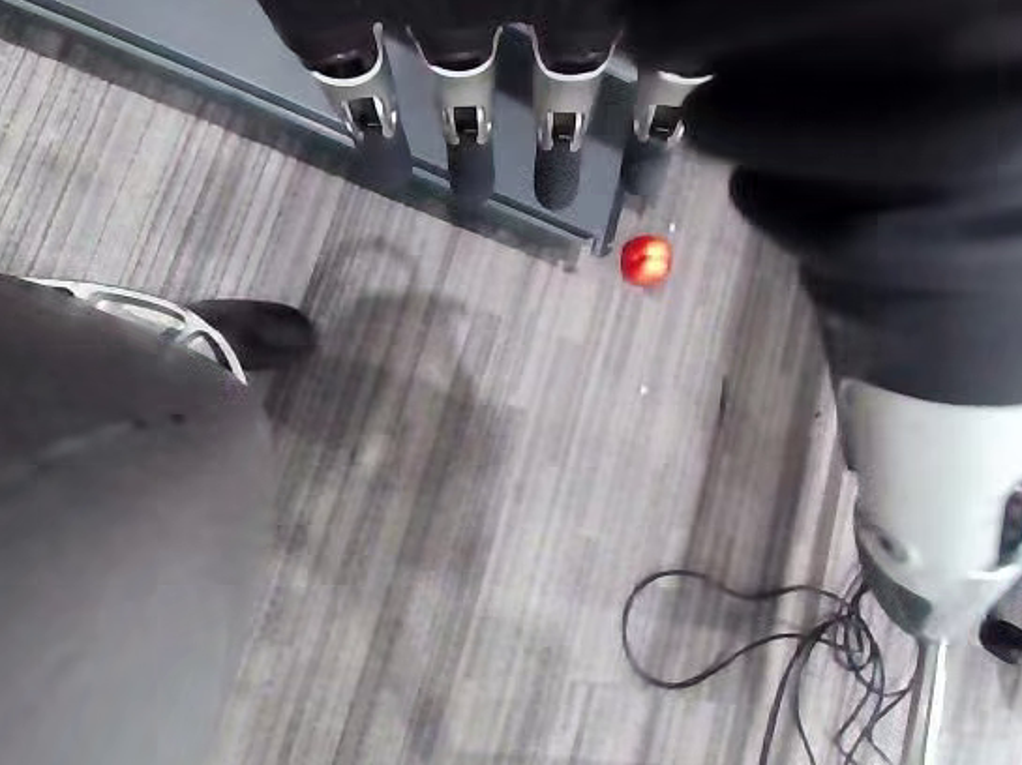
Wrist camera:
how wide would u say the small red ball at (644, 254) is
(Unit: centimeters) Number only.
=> 5.6
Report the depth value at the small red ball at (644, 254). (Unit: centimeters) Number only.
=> 65.4
